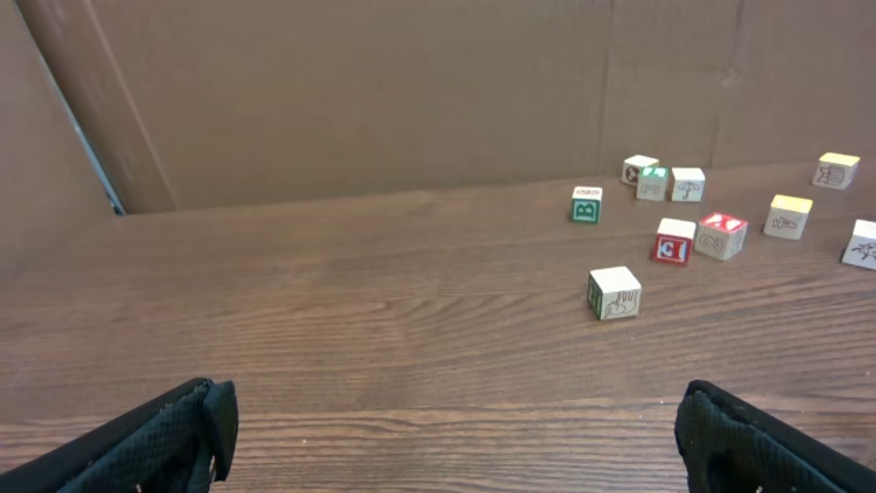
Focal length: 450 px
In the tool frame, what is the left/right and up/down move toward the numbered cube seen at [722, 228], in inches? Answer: It's 9.9 in to the right and 3.4 in down.
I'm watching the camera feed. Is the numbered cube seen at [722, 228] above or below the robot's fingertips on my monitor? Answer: In the 2D image, the numbered cube seen at [722, 228] is above the robot's fingertips.
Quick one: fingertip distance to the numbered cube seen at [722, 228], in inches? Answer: Estimated at 15.6 in.
